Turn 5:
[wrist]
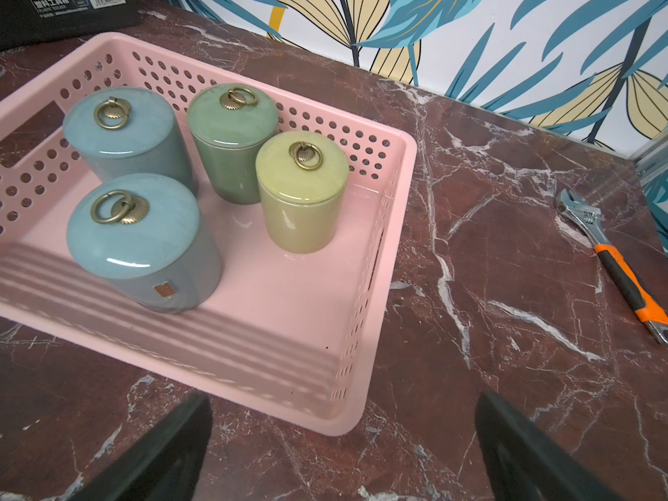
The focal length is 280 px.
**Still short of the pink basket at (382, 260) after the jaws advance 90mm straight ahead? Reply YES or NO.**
YES

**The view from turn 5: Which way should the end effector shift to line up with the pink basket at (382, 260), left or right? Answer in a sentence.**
The pink basket at (382, 260) lies to the gripper's right.

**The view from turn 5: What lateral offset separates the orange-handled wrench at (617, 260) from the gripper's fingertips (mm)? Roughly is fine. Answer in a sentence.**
The sideways correction needed to align the end effector with the orange-handled wrench at (617, 260) is 337mm to the right.

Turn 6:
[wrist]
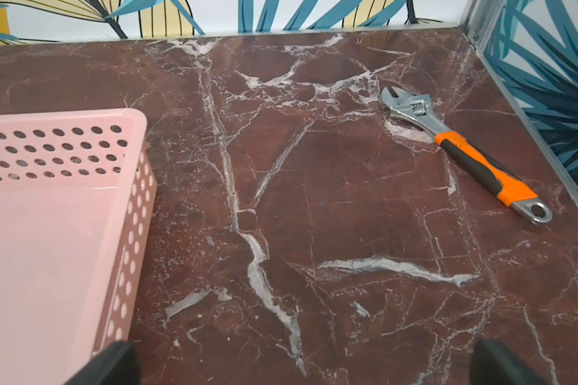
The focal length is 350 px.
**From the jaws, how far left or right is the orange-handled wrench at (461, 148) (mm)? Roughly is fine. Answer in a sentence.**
The left/right displacement of the orange-handled wrench at (461, 148) relative to the tool tip is 159mm to the right.

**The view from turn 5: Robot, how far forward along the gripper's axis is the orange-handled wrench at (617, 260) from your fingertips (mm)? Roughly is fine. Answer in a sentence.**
Along the gripper's pointing direction, the orange-handled wrench at (617, 260) lies ahead of the fingertips by 244mm.

